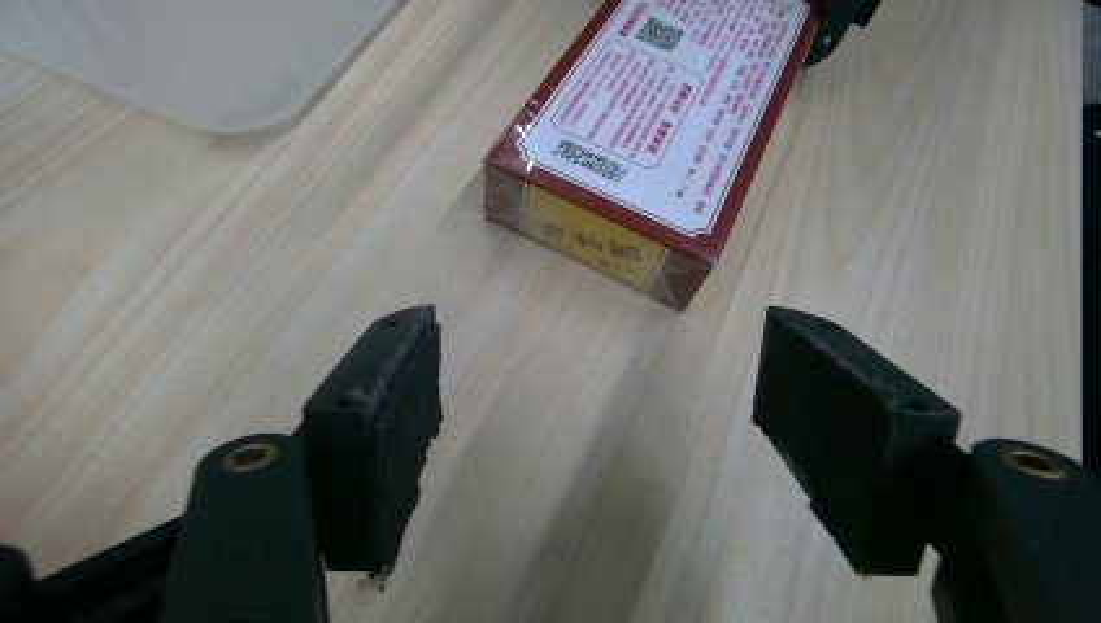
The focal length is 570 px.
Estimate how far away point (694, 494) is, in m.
0.128
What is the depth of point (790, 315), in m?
0.094
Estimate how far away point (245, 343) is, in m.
0.132
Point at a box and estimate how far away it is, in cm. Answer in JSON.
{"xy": [621, 162], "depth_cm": 13.7}
